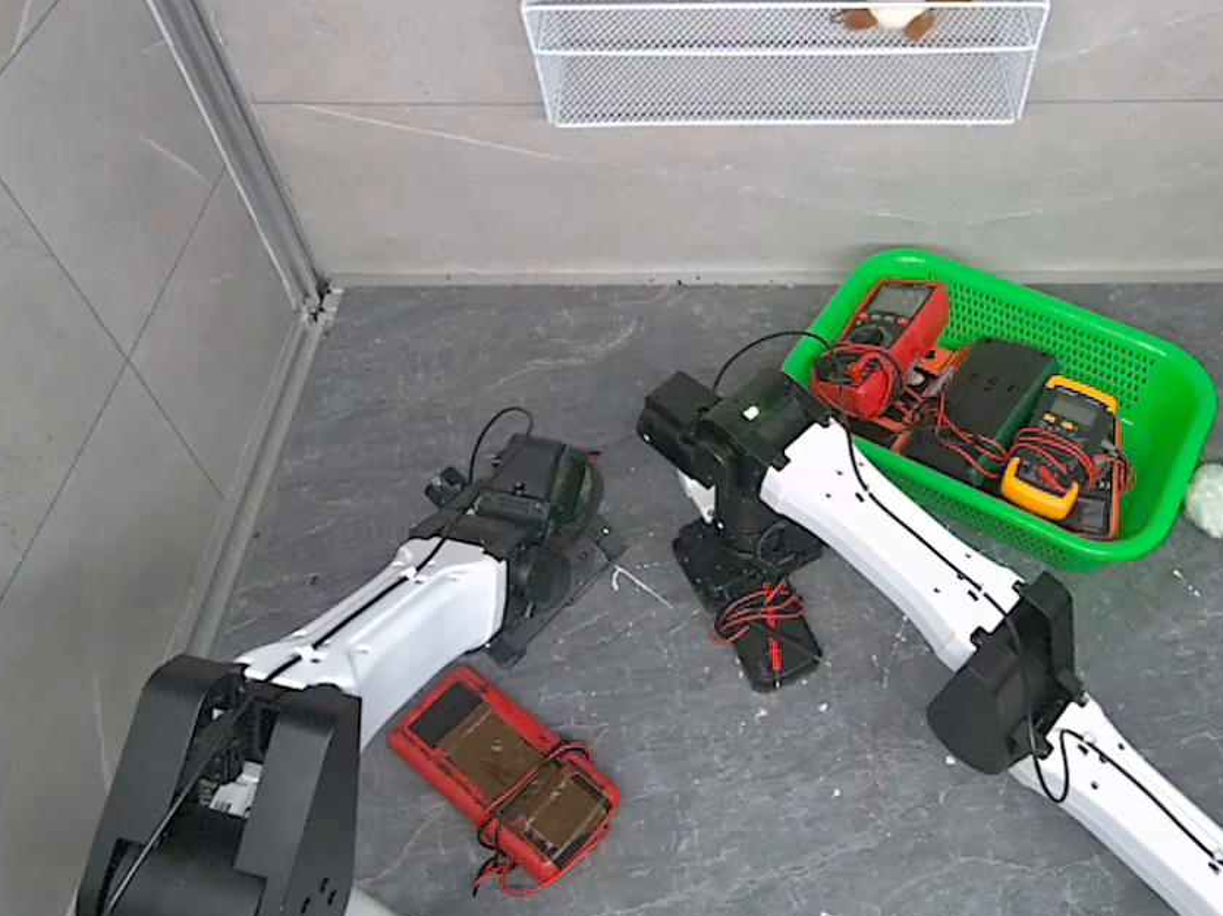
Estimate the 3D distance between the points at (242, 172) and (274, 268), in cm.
14.2
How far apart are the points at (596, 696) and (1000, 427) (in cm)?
43.7
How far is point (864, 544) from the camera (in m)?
0.703
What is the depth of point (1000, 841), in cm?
84.3
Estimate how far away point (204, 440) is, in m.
1.048
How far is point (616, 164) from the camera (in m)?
1.152
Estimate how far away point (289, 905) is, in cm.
43.7
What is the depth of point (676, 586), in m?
0.982
